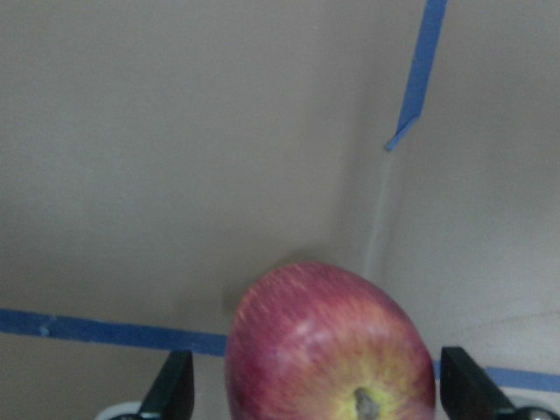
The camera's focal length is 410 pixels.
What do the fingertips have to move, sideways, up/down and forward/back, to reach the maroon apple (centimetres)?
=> Right 0.1 cm, then up 1.6 cm, then back 2.7 cm.
